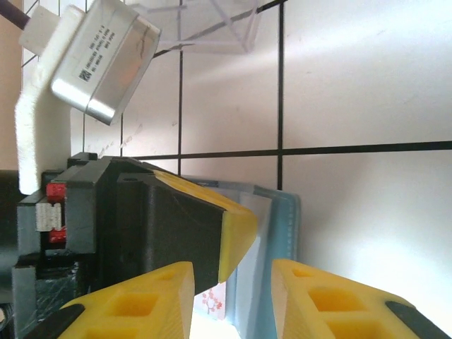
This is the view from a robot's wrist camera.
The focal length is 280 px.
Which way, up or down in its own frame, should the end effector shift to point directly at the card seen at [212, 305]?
down

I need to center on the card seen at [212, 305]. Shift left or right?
left

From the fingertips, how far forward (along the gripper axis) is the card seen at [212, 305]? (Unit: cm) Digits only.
7.0

